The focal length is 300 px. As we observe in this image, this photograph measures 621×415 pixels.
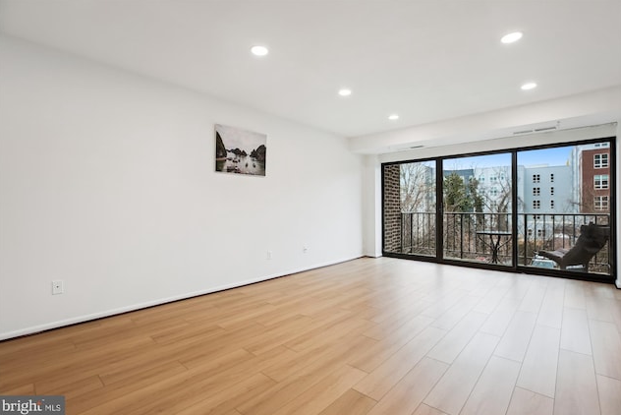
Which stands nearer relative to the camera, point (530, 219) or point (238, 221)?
point (238, 221)

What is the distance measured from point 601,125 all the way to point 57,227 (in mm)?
6575

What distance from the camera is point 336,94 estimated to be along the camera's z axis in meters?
3.71

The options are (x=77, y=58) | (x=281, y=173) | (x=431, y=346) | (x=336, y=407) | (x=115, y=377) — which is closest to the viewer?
(x=336, y=407)

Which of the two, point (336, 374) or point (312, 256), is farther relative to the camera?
point (312, 256)

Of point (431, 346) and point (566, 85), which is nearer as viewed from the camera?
point (431, 346)

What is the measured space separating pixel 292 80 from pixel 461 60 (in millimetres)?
1703

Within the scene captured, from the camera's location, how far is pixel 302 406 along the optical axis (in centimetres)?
158

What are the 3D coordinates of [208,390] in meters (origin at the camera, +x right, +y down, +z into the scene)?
(-0.59, 1.07, 1.73)

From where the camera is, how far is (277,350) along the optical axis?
223 cm

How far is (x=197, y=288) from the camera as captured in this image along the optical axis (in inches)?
141

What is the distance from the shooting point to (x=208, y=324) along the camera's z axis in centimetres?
275

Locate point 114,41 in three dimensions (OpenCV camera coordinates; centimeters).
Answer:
(-167, -141, 252)

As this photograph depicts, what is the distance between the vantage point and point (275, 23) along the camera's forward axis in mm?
2267

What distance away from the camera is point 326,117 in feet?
15.2

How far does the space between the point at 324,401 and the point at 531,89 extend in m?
3.99

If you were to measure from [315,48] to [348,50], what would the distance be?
0.29 m

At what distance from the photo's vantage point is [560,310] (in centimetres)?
307

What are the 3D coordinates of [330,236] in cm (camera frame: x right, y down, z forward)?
(38, 55, 560)

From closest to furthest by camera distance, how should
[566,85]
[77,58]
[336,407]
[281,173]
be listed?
[336,407]
[77,58]
[566,85]
[281,173]

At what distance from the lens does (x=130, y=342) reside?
2368 mm

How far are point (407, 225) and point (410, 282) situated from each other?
2.43m

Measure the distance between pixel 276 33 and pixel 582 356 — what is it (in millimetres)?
3331
